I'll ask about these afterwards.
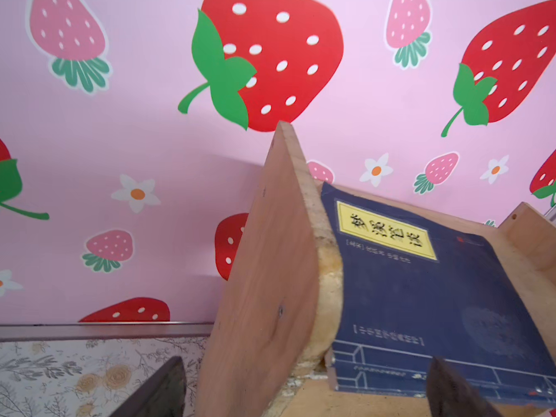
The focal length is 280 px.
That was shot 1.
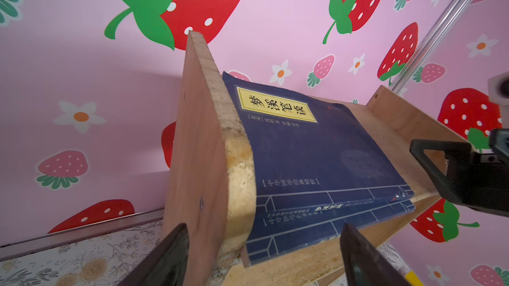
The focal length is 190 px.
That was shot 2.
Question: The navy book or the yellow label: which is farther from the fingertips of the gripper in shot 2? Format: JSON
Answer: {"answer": "yellow label"}

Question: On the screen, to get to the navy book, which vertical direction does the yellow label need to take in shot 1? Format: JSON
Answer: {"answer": "down"}

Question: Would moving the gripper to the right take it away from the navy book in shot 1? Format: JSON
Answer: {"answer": false}

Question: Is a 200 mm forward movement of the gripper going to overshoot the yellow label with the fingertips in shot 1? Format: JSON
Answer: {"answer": true}

